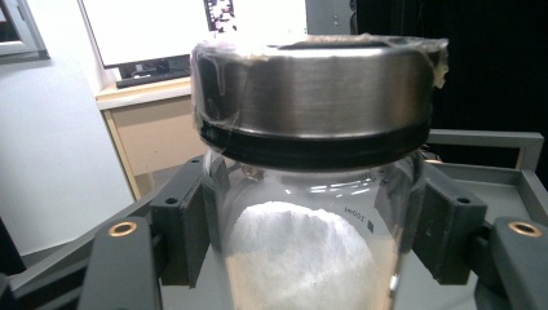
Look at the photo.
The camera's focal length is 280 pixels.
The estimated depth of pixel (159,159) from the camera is one hundred twenty-nine centimetres.
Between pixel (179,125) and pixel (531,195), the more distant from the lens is pixel (179,125).
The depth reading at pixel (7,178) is one hundred seven centimetres.
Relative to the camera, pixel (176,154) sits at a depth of one hundred thirty-one centimetres.
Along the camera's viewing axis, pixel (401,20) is one hundred forty-three centimetres out.
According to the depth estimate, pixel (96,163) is one hundred eighteen centimetres from the camera.
